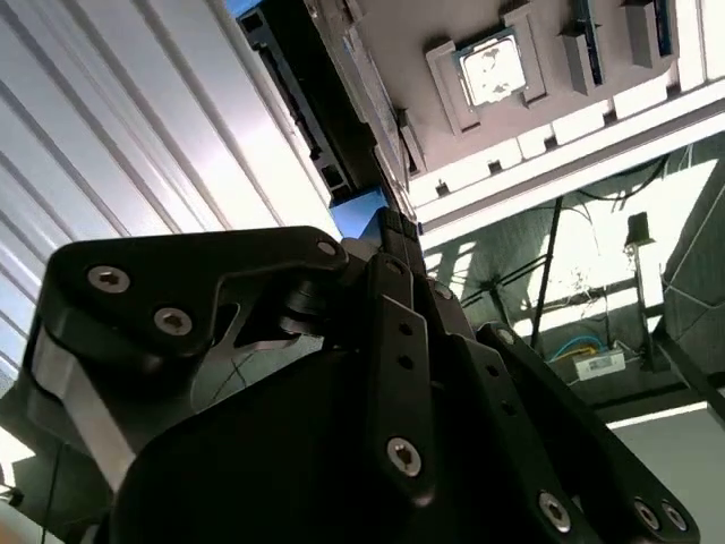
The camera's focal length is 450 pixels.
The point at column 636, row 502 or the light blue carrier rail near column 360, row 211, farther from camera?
The light blue carrier rail near column 360, row 211.
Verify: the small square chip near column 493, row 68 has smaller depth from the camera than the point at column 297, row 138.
Yep.
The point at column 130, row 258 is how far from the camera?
Approx. 7.9 centimeters.
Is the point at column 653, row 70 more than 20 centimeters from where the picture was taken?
Yep.
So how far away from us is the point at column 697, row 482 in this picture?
Approx. 138.4 centimeters.
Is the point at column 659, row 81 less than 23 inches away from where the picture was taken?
Yep.
